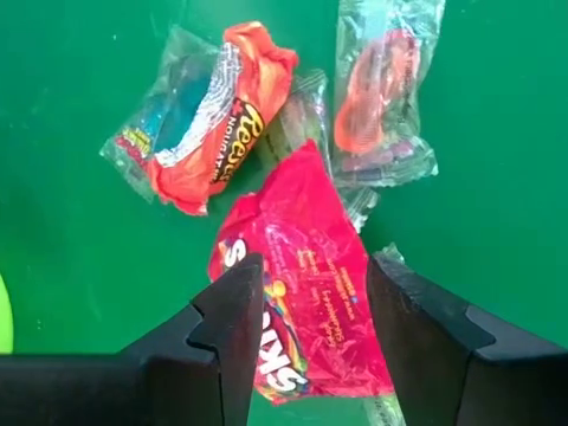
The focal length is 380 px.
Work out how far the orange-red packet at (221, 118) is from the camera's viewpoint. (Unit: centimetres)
Maybe 14.7 centimetres.
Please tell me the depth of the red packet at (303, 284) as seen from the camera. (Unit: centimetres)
Estimated at 13.5 centimetres.
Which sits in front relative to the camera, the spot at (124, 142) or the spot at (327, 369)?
The spot at (327, 369) is the nearer one.
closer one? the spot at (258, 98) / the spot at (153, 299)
The spot at (258, 98) sits closer.
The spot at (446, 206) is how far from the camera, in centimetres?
14.0 centimetres or so.
